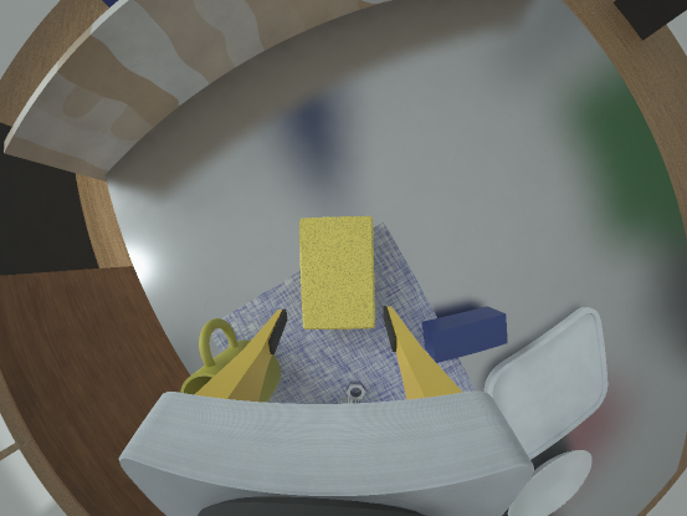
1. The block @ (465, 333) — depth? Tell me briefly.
The distance between the lens and the block @ (465, 333) is 24.9 cm.
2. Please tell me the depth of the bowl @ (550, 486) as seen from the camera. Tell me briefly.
The bowl @ (550, 486) sits 28.8 cm from the camera.
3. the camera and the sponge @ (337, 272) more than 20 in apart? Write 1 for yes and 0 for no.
0
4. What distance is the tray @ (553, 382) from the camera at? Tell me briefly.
The tray @ (553, 382) has a depth from the camera of 28.5 cm.
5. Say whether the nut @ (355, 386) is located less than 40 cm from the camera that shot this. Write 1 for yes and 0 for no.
1
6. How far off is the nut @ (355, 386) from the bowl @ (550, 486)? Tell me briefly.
The 3D distance between the bowl @ (550, 486) and the nut @ (355, 386) comes to 44.0 cm.
